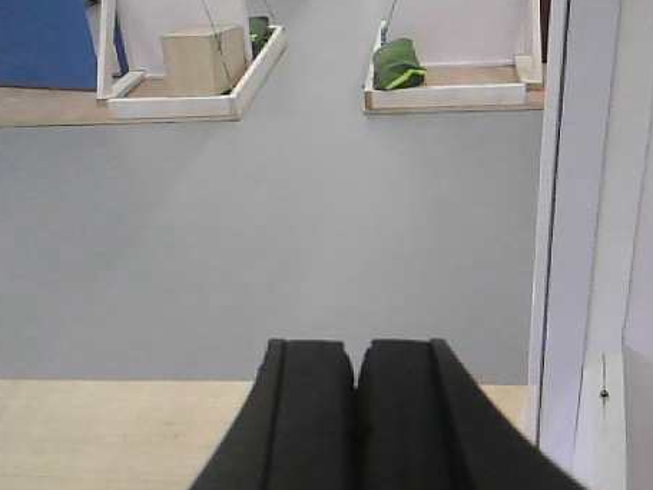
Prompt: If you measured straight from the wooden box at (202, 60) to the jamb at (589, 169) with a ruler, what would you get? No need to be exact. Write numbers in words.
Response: two hundred fifty-three centimetres

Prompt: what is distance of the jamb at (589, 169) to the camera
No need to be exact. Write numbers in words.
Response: fifty-two centimetres

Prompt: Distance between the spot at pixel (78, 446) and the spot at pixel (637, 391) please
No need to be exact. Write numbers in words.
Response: one hundred seven centimetres

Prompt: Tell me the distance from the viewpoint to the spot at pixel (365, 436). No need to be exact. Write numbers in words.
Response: nine centimetres

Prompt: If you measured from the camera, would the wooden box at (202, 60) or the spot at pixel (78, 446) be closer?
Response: the spot at pixel (78, 446)

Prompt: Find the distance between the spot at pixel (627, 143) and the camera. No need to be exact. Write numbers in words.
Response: fifty-one centimetres

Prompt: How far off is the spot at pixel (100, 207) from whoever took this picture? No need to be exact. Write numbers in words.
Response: two hundred twenty-seven centimetres

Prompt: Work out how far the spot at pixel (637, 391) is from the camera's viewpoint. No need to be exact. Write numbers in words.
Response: sixty-two centimetres

